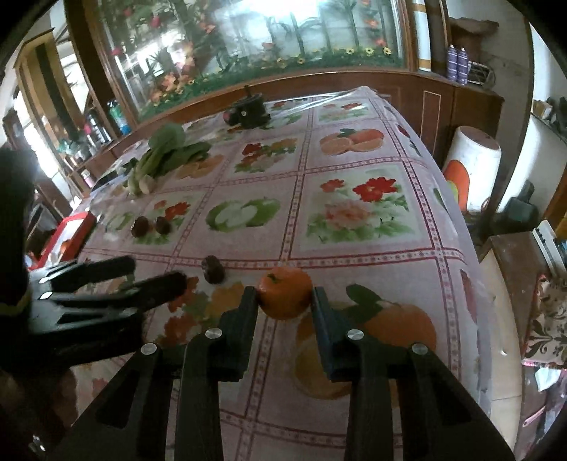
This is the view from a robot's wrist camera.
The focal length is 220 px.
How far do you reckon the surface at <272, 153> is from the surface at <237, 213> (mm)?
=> 120 mm
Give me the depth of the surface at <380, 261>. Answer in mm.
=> 143 mm
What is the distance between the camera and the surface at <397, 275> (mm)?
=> 132 mm
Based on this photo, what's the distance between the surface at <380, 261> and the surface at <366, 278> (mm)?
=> 17 mm
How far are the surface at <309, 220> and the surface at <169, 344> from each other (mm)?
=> 163 mm
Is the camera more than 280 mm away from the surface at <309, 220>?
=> no
